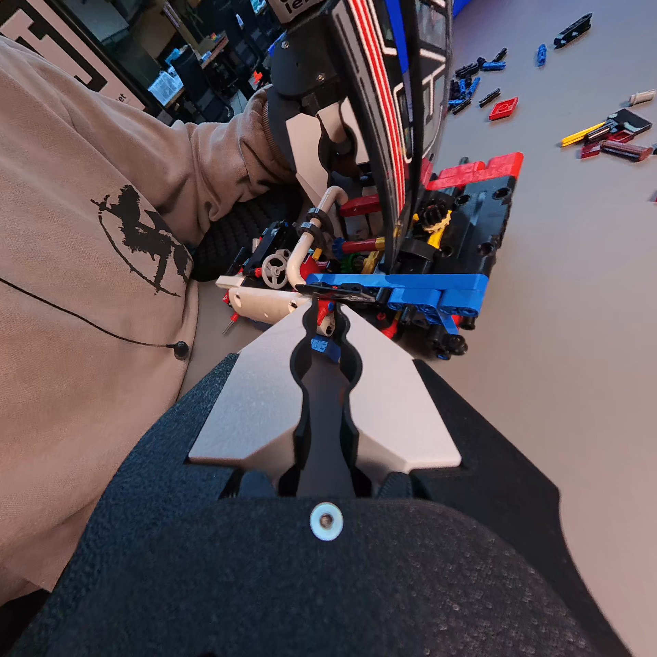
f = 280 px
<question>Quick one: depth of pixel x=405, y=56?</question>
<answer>~8.0cm</answer>
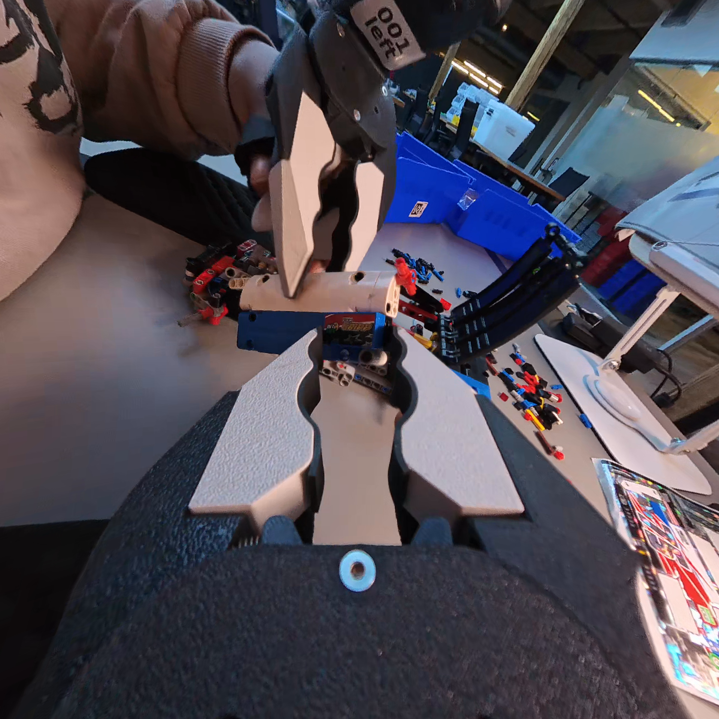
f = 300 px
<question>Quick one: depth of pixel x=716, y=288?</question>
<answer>~28.8cm</answer>
